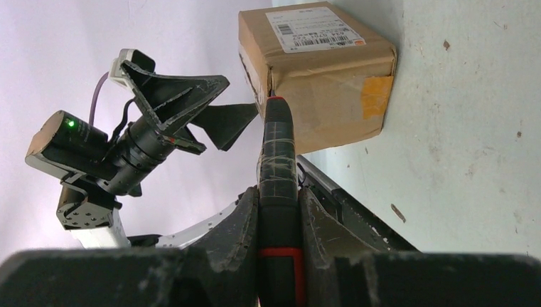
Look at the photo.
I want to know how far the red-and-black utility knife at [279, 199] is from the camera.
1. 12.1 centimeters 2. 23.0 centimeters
1
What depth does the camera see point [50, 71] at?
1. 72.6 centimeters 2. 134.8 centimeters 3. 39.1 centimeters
1
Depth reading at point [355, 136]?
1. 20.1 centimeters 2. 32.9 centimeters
2
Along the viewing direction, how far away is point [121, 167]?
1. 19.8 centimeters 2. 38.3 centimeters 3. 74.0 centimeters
2
